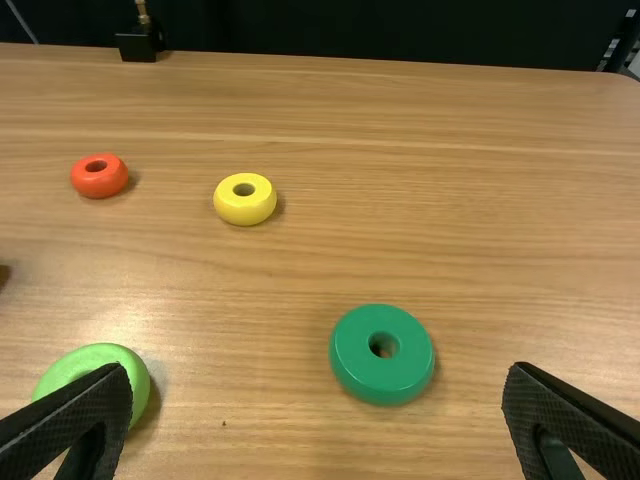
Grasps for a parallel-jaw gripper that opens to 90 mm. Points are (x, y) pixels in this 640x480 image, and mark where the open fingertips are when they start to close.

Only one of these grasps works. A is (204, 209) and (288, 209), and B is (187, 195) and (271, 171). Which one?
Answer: A

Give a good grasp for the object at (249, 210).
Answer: [[201, 209], [289, 201]]

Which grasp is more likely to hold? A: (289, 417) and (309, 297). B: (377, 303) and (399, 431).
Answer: B

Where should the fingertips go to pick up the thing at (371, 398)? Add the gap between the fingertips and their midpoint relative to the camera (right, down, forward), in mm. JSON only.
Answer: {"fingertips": [[313, 335], [448, 386]], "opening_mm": 79, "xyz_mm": [37, 67, 220]}

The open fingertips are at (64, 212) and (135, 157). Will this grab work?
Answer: Yes

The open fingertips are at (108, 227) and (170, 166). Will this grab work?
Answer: No

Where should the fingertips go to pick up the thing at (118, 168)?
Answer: [[61, 194], [141, 170]]

